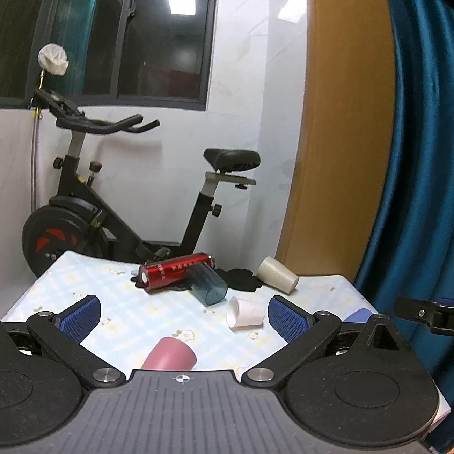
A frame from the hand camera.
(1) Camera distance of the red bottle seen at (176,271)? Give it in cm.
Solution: Close to 61 cm.
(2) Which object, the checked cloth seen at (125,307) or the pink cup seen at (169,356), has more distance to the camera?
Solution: The checked cloth sits farther back.
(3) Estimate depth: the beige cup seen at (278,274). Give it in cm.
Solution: It's roughly 63 cm from the lens.
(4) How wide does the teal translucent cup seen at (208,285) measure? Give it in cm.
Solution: About 7 cm, judging by the image.
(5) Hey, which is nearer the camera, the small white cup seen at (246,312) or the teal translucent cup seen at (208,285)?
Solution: It's the small white cup.
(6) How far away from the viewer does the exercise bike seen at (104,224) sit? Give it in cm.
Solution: Roughly 106 cm from the viewpoint.
